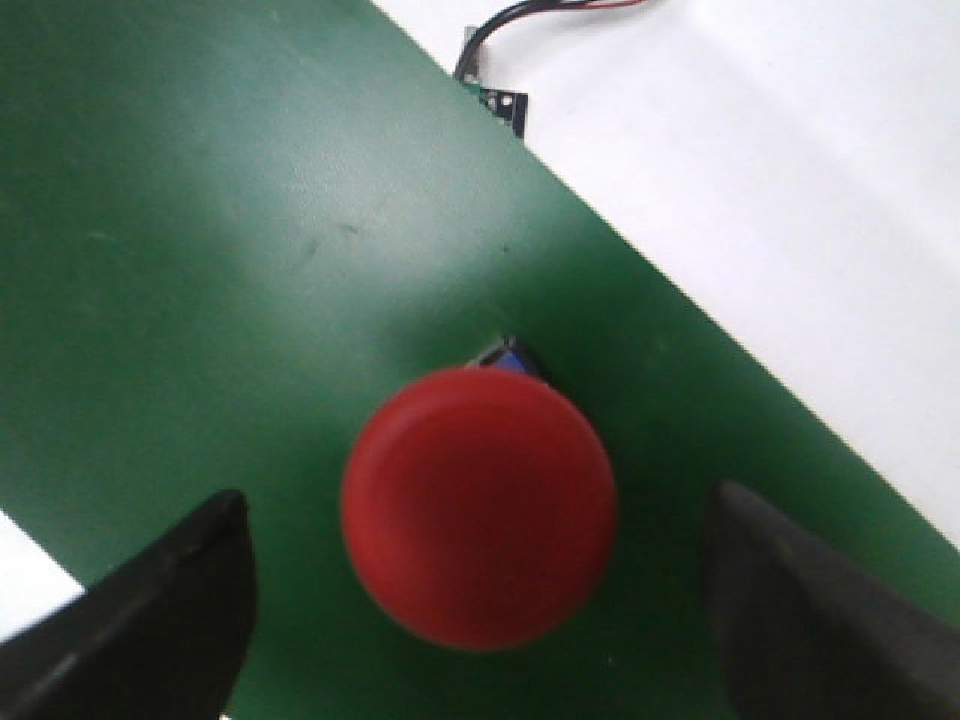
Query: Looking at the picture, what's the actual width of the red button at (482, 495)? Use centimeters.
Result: 4.5 centimeters
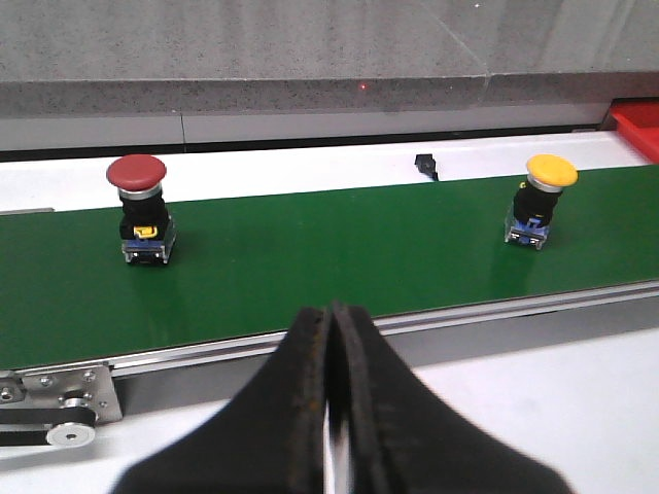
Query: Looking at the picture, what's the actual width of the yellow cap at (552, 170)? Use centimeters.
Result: 3.7 centimeters
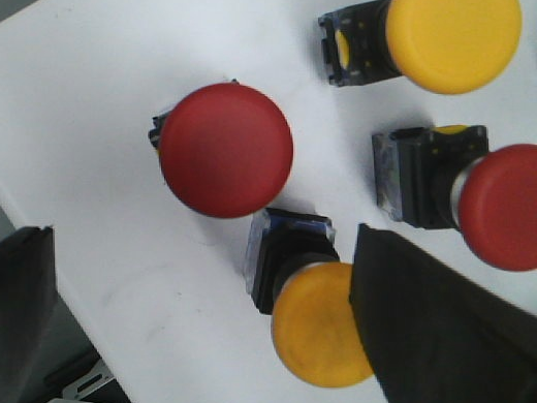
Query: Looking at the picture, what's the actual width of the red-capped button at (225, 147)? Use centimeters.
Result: 3.8 centimeters
